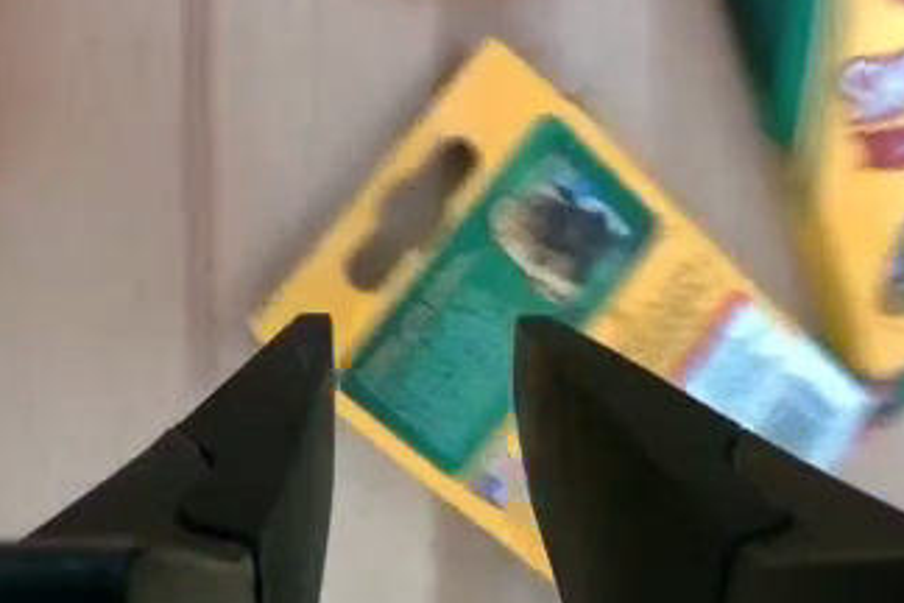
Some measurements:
my fingertips and the yellow-and-green crayon box seen at (562,244): how far apart? I need it in metres. No need to be exact. Return JSON.
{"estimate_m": 0.07}
